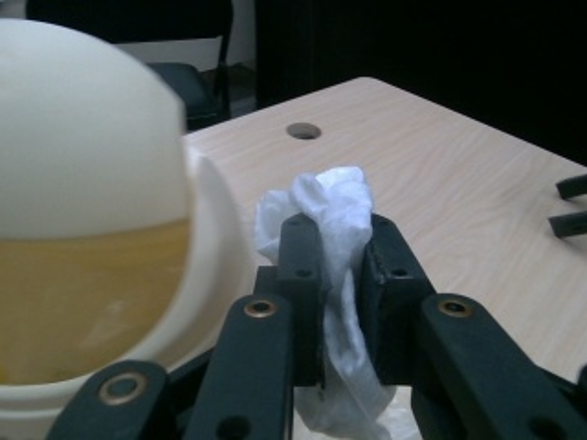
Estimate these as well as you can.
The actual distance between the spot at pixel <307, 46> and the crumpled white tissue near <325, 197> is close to 55.6 inches.
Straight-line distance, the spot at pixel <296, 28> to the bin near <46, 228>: 56.1 inches.
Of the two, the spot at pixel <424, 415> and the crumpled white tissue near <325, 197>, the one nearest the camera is the spot at pixel <424, 415>.
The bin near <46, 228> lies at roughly 4.9 inches from the camera.
